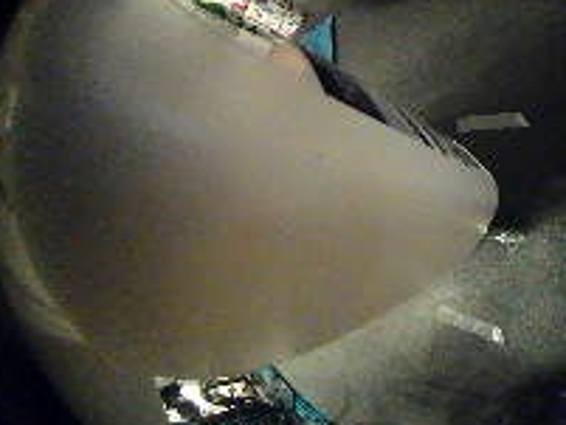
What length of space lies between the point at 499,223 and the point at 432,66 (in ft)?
0.44

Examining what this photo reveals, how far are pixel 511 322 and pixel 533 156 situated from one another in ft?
0.34

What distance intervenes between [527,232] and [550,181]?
0.107ft

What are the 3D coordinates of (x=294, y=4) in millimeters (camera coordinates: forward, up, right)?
(321, 427, -22)

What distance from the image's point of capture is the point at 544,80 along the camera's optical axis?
0.128 ft

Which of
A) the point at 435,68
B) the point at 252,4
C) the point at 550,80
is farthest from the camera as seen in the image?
the point at 252,4

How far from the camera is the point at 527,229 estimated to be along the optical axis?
6.3 centimetres

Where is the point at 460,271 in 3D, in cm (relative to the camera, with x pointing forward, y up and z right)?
(10.0, -4.4, 10.4)

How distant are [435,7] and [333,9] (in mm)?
214

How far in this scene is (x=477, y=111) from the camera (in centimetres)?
8.4

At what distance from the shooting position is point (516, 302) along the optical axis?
6.8cm

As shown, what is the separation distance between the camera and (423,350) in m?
0.12

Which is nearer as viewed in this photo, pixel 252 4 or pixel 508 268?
pixel 508 268

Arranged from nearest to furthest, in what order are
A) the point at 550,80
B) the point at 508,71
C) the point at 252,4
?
the point at 550,80 < the point at 508,71 < the point at 252,4

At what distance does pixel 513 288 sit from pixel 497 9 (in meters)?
0.21

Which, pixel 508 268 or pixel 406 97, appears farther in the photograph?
pixel 406 97

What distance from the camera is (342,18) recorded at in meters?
0.22

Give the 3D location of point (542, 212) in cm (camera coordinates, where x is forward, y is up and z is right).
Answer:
(5.5, -1.0, 13.1)

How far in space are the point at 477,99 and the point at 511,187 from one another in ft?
0.21

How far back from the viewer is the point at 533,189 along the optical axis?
0.06 m

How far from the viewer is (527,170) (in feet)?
0.20

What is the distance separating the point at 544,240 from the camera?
54 millimetres
